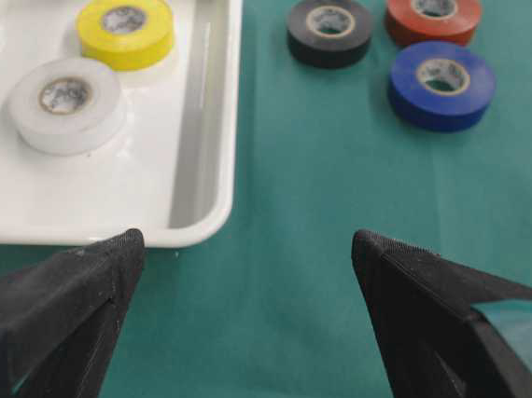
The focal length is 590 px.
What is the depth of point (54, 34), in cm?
48.0
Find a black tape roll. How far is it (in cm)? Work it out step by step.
Pixel: (330, 32)
Opposite edges: (288, 34), (371, 34)
Size in the image = 371 - 288 = 83 px
True size ~ 6.4 cm
Depth = focal length * true size / size in the image = 590 * 6.4 / 83 = 45.5 cm
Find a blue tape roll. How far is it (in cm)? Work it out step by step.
Pixel: (442, 86)
Opposite edges: (393, 63), (486, 109)
Size in the image = sqrt((486 - 393)**2 + (109 - 63)**2) = 104 px
True size ~ 7.4 cm
Depth = focal length * true size / size in the image = 590 * 7.4 / 104 = 42.0 cm
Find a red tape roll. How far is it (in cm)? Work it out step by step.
Pixel: (413, 20)
Opposite edges: (385, 23), (479, 23)
Size in the image = 479 - 385 = 94 px
True size ~ 7.1 cm
Depth = focal length * true size / size in the image = 590 * 7.1 / 94 = 44.6 cm
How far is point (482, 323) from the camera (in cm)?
9.5
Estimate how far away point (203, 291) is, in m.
0.356
